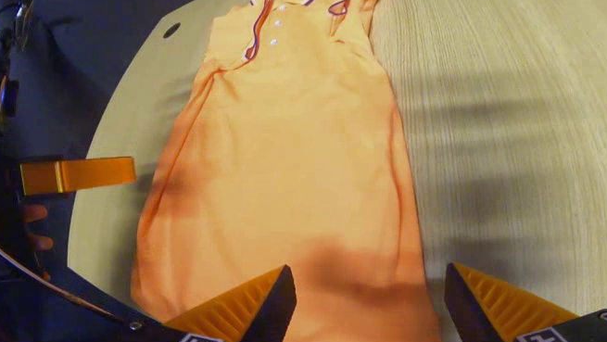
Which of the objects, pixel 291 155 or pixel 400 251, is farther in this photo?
pixel 291 155

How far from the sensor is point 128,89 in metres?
0.545

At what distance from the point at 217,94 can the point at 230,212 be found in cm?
17.7

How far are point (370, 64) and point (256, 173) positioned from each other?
164 mm

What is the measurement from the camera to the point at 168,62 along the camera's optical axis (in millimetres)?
500

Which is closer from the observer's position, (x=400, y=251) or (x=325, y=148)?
(x=400, y=251)

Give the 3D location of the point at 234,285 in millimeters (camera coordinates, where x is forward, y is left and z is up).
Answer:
(241, 64, -113)

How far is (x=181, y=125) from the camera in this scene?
0.357m

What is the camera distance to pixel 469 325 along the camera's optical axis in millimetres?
92

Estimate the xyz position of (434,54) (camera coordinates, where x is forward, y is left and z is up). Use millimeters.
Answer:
(252, -126, 132)

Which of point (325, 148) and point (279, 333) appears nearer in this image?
point (279, 333)

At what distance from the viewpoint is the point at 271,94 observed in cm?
31.6

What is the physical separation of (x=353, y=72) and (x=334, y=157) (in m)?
0.103

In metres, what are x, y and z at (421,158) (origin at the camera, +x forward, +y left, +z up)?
(0.219, -0.092, 0.010)

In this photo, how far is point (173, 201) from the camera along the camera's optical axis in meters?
0.310

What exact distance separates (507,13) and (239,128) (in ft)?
1.115

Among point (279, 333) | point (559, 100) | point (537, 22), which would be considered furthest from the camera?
point (537, 22)

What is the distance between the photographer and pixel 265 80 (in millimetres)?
331

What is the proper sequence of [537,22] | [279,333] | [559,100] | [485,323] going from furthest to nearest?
[537,22] > [559,100] > [279,333] > [485,323]

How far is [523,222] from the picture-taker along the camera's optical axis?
0.164 metres

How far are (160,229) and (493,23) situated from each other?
1.468 feet

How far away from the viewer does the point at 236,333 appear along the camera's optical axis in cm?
9.3

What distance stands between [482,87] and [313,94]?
0.163m
